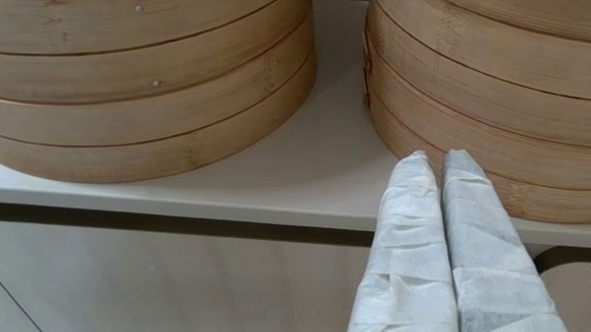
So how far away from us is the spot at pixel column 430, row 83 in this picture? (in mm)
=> Depth: 290 millimetres.
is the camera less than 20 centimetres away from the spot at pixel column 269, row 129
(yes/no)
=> no
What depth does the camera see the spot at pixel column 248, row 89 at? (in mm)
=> Its depth is about 362 millimetres.
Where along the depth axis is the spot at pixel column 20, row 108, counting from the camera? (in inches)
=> 13.5 inches, roughly.
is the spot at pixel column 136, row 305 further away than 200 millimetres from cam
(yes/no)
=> yes
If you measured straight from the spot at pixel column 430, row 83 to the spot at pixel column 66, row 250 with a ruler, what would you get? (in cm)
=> Somewhere around 27.7 centimetres.
